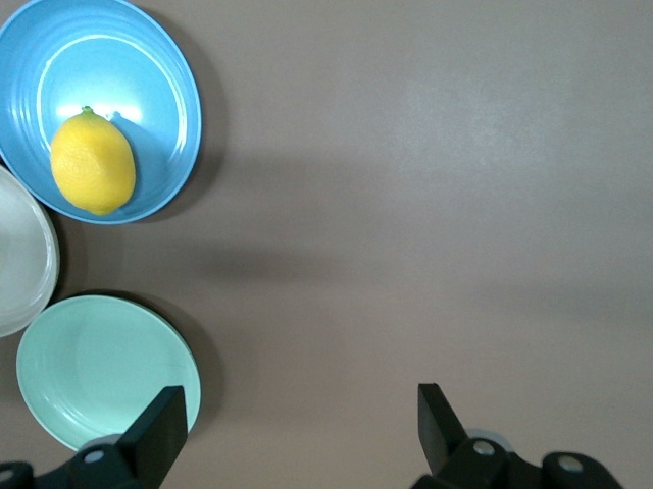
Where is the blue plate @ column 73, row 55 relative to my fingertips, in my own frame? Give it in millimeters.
left: 218 mm, up: 209 mm and forward: 218 mm

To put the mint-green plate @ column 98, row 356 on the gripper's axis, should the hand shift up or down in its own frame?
down

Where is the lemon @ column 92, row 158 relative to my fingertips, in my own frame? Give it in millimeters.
left: 182 mm, up: 113 mm and forward: 173 mm

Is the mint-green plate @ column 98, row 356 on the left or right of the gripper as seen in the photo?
left

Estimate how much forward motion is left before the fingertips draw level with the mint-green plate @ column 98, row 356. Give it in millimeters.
258 mm

